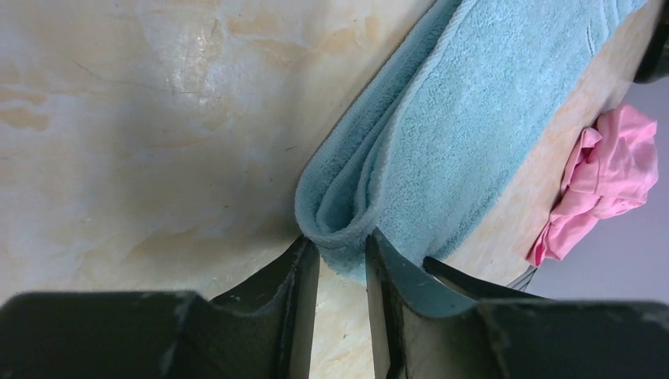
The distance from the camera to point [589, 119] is 440mm.
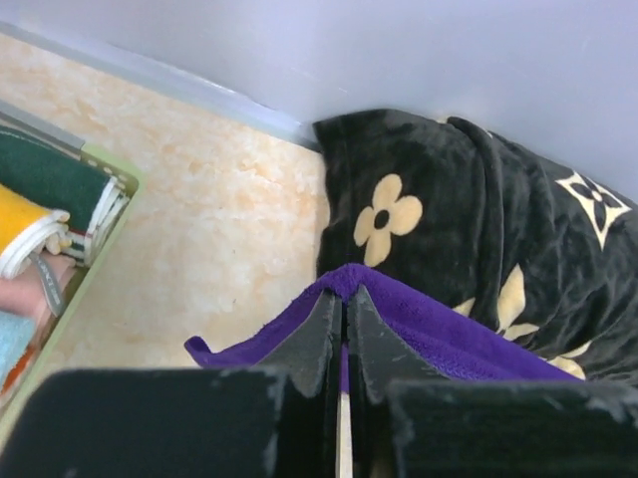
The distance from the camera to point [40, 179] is 385mm.
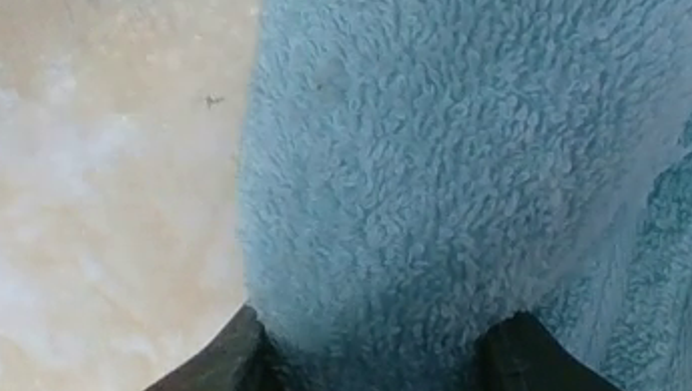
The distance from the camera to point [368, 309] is 106mm.
